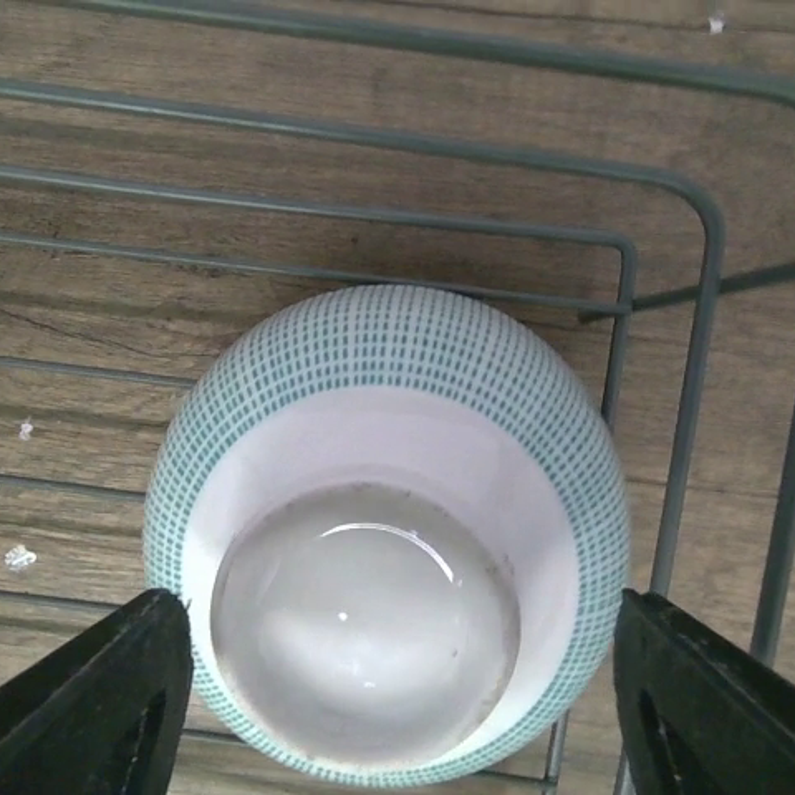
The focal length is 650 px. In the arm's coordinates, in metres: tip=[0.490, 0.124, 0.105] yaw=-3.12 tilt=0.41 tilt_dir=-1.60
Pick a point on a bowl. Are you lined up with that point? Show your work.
Bowl: pixel (386, 505)
Going straight down, the gripper lands at: (403, 630)
Offset right in the image ~ -0.003 m
Offset up in the image ~ 0.019 m
Image right, in the arm's axes = (cos(yaw), sin(yaw)) = (cos(-3.12), sin(-3.12)) = (-1.000, -0.022)
Image up, in the arm's axes = (-sin(yaw), cos(yaw)) = (0.022, -1.000)
Move = offset right * image right + offset up * image up = -0.003 * (-1.000, -0.022) + 0.019 * (0.022, -1.000) = (0.003, -0.019) m
Target = tip + move = (0.490, 0.124) + (0.003, -0.019) = (0.493, 0.105) m
Length of the move = sqrt(0.003**2 + (-0.019)**2) = 0.019 m
Lined up (within 0.02 m)? 0.019 < 0.02, so yes
